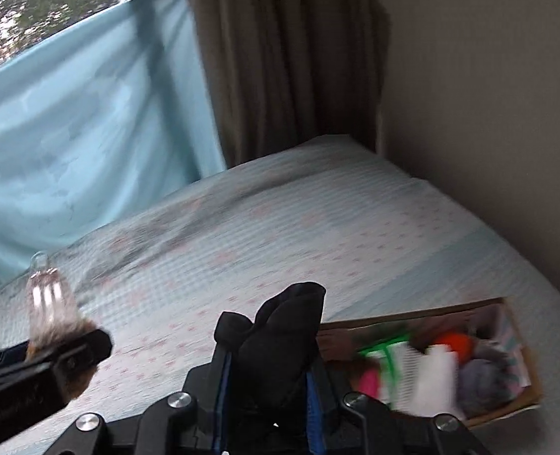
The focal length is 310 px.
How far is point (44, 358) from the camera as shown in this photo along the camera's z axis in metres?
0.090

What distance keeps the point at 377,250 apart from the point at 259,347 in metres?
0.532

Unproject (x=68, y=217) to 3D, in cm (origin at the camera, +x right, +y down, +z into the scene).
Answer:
(-74.4, -5.8, 89.2)

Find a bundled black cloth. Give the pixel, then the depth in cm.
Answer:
(283,353), 9.6 cm

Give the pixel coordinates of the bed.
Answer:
(264, 234)

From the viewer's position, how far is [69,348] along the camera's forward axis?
0.109 m

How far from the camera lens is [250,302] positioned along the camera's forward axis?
0.536 metres

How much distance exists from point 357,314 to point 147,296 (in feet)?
1.355

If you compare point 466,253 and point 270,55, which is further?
point 270,55

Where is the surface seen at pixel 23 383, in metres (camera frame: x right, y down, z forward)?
(-0.089, 0.051, 0.067)

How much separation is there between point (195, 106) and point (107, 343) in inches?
36.61

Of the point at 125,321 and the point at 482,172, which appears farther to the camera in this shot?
the point at 482,172

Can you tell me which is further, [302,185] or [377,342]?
[302,185]

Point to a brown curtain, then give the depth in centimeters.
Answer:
(279,26), 75.3 centimeters

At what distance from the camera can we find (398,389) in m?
0.297

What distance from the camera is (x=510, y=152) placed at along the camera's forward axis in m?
0.583

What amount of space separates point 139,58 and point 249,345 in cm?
97.6

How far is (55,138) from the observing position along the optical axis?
2.447 feet

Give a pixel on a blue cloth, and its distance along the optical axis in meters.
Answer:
(40, 150), 0.732 meters

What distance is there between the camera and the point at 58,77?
0.659 m

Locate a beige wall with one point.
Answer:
[512, 75]

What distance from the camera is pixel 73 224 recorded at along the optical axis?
0.914m
